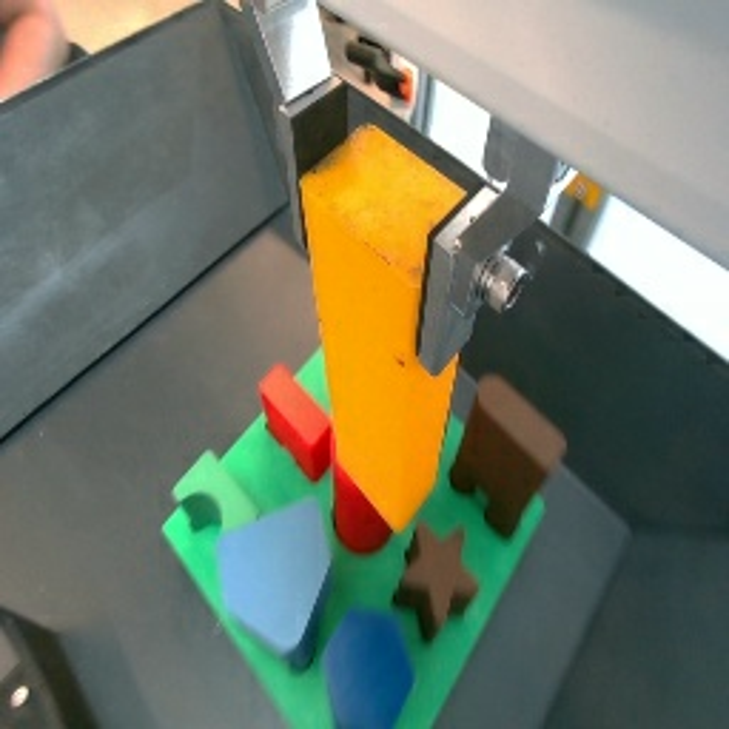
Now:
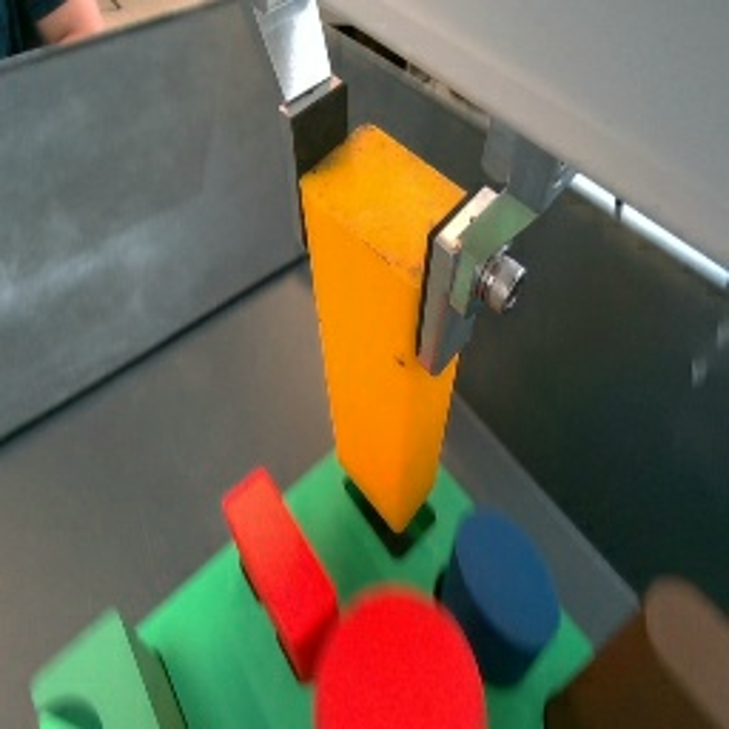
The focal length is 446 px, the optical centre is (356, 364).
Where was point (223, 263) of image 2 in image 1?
[214, 228]
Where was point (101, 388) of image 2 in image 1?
[134, 337]
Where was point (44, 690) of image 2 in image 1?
[179, 491]
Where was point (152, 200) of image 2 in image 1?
[154, 186]
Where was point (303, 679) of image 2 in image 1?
[316, 477]
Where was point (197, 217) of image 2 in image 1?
[190, 194]
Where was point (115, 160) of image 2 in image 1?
[122, 157]
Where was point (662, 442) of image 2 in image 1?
[521, 314]
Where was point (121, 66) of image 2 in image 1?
[116, 78]
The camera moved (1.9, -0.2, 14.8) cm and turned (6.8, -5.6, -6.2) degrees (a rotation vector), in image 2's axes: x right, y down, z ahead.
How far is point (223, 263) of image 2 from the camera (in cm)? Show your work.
Same point in image 1: (214, 228)
Lens distortion: small, but non-square pixels can throw off triangulation
Estimated depth ≈ 42.9 cm
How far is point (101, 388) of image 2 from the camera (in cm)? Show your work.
Same point in image 1: (134, 337)
Lens distortion: small
Without the rotation = (134, 337) rotated by (-6.8, 5.6, 6.2) degrees = (188, 369)
Parallax in x = 188 − 101 = 87 px
Pixels from centre = 188 − 356 = -168 px
Depth = (focal length × move right − pixels from centre × move ahead) ÷ parallax = (446 × 1.9 − (-168) × 14.8) ÷ 87 = (847.4 − (-2486.4)) ÷ 87 = 3333.8 ÷ 87 = 38.3 cm
